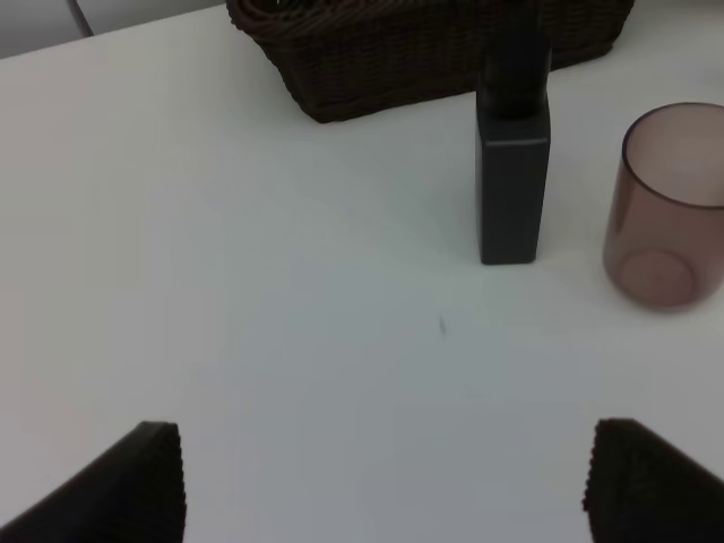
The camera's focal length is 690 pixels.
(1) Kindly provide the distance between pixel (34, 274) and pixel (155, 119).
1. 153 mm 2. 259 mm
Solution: 1. 153 mm
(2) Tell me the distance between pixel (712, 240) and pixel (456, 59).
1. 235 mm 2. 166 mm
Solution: 1. 235 mm
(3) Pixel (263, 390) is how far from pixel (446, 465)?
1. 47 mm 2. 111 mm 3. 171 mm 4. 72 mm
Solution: 2. 111 mm
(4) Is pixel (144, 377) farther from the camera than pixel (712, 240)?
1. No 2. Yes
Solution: 2. Yes
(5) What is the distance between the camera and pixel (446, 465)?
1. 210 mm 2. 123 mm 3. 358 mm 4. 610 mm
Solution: 3. 358 mm
